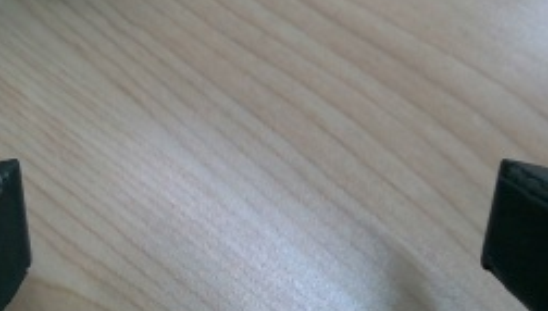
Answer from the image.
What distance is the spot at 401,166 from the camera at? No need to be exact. 0.14 m
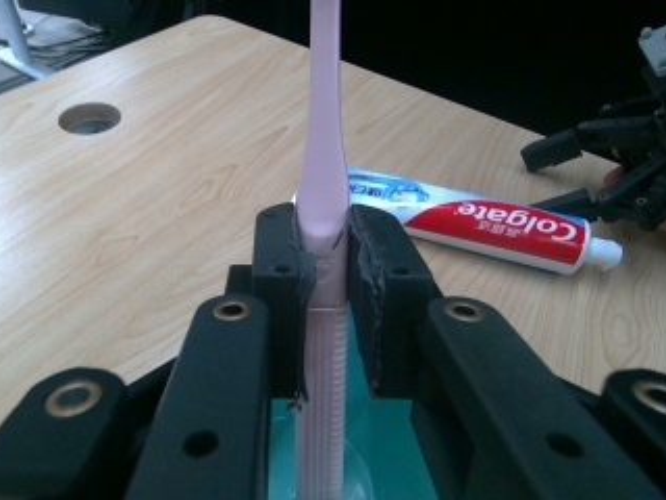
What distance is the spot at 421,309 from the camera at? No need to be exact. 0.08 m
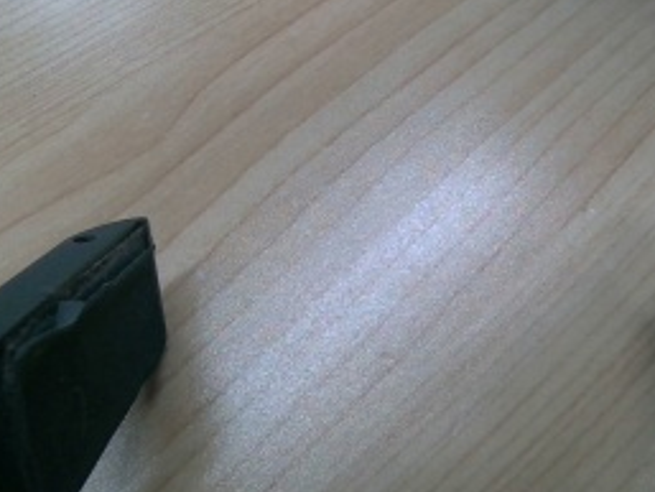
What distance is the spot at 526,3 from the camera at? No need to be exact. 0.13 m
